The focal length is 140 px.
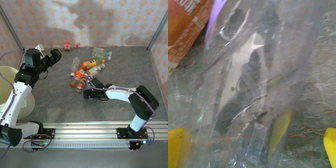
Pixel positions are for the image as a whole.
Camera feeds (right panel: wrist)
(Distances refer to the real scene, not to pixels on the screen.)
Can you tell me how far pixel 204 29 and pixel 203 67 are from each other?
0.103 ft

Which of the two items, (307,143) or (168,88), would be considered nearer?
(307,143)

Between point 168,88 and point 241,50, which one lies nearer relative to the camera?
point 241,50

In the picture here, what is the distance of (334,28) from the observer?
0.295ft

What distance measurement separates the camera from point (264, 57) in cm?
10.3

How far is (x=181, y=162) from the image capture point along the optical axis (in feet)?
0.281

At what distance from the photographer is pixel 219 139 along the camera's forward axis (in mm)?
107

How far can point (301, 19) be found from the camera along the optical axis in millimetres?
96

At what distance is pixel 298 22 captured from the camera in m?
0.096

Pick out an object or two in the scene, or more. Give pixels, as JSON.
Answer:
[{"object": "crumpled clear bottle", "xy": [248, 87]}]

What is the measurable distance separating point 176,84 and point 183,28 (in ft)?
0.198

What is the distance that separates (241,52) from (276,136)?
0.068 metres

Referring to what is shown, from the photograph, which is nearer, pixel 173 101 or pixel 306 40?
pixel 306 40

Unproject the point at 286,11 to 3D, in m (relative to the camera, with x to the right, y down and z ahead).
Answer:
(0.026, -0.053, 0.098)

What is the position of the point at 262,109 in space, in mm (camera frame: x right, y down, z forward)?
(8, 19, 102)

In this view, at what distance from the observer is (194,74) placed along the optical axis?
0.393 feet

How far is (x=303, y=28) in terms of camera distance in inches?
3.76

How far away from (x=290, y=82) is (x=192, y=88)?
83 mm
